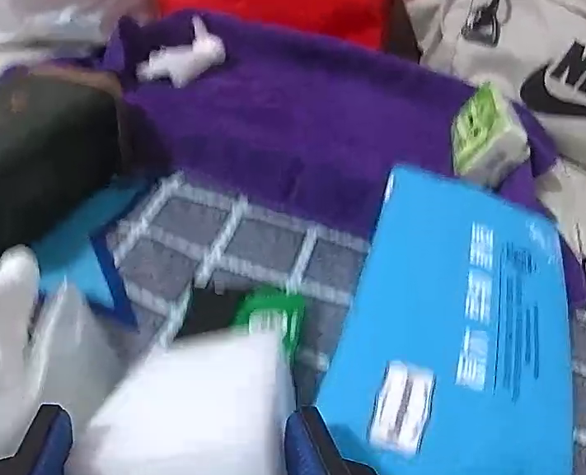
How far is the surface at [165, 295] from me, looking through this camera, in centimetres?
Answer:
22.9
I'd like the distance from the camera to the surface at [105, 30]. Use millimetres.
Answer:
459
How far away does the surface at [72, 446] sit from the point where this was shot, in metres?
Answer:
0.097
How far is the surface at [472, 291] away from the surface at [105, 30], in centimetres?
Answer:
44.1
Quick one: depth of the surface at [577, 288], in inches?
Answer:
10.2
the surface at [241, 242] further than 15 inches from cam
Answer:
No.
